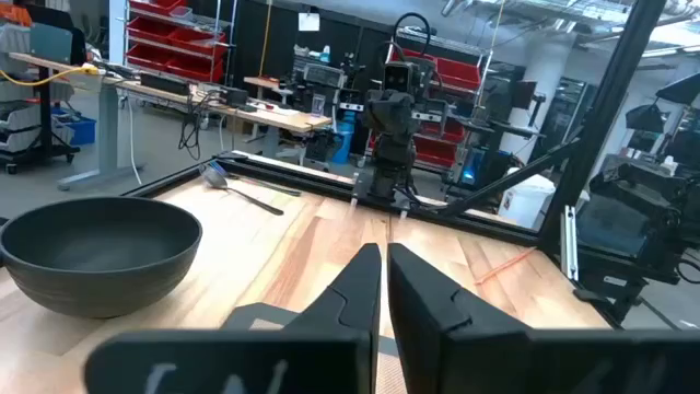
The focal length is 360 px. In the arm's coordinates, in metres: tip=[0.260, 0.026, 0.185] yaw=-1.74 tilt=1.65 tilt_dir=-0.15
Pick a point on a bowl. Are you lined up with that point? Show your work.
Bowl: at (98, 252)
Where the gripper would land, going straight down: below the image
Offset right in the image ~ -0.244 m
Offset up in the image ~ 0.238 m
Image right, in the arm's axes = (cos(yaw), sin(yaw)) = (cos(-1.74), sin(-1.74)) = (-0.168, -0.986)
Image up, in the arm's axes = (-sin(yaw), cos(yaw)) = (0.986, -0.168)
Move = offset right * image right + offset up * image up = -0.244 * (-0.168, -0.986) + 0.238 * (0.986, -0.168) = (0.276, 0.201) m
Target = tip + move = (0.260, 0.026) + (0.276, 0.201) = (0.536, 0.227) m
Distance to move = sqrt(0.276**2 + 0.201**2) = 0.341 m
Lined up (within 0.02 m)? 0.341 >= 0.02, so no
